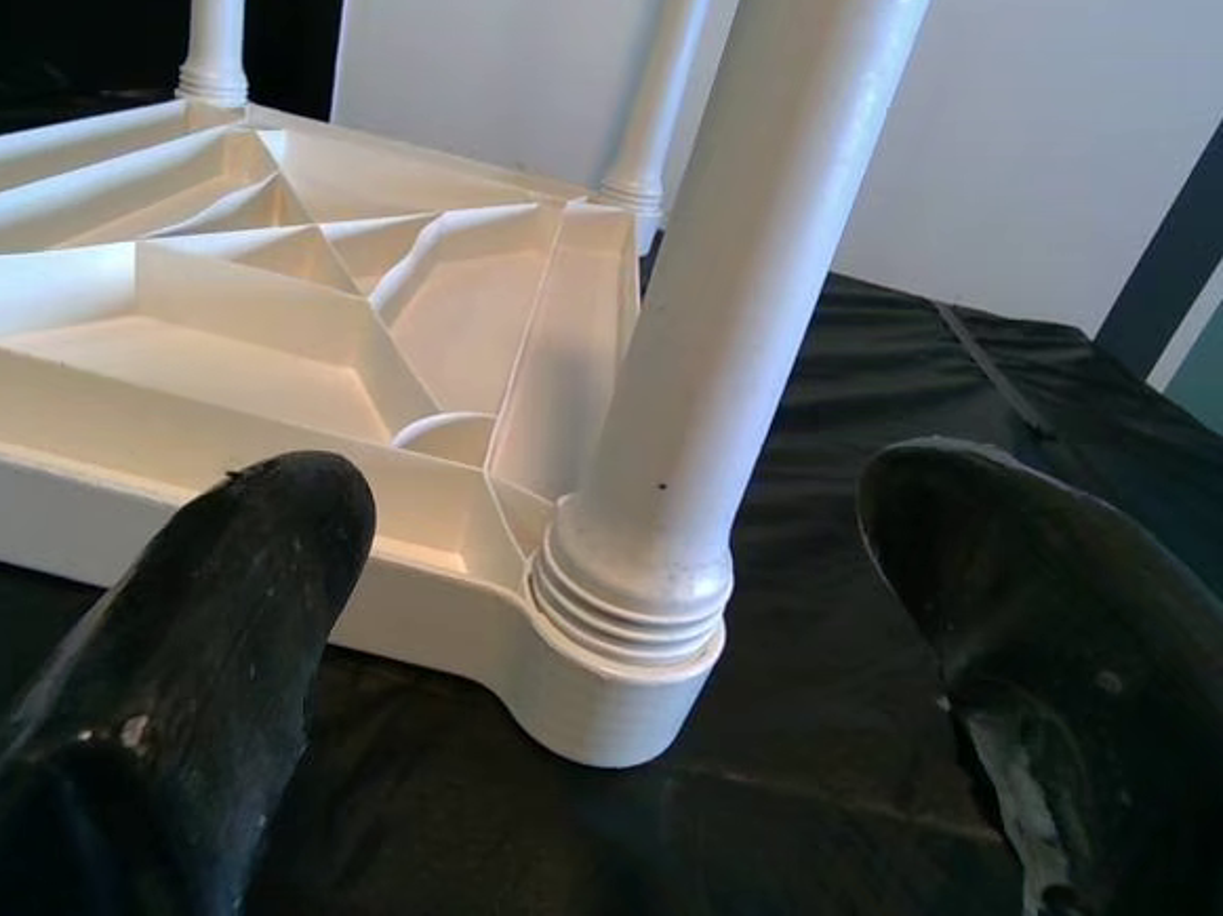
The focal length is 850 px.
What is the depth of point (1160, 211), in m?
0.781
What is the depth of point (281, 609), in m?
0.074
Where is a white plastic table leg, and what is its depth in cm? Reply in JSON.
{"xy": [630, 580], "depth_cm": 20.3}
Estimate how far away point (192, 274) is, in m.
0.376
